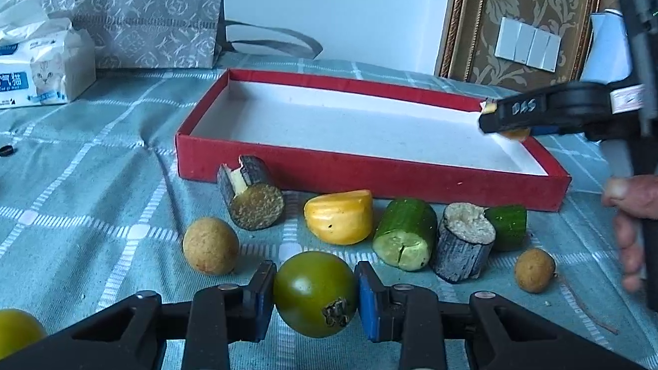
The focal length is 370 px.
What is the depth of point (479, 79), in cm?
73.8
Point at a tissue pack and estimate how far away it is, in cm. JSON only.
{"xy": [37, 72], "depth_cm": 32.2}
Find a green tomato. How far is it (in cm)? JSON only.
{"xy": [314, 292], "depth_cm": 12.3}
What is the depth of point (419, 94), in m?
0.418
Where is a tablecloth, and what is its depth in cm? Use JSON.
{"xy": [70, 167], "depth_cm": 24.9}
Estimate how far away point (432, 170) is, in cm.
24.7
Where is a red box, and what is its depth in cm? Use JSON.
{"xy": [368, 174], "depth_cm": 24.9}
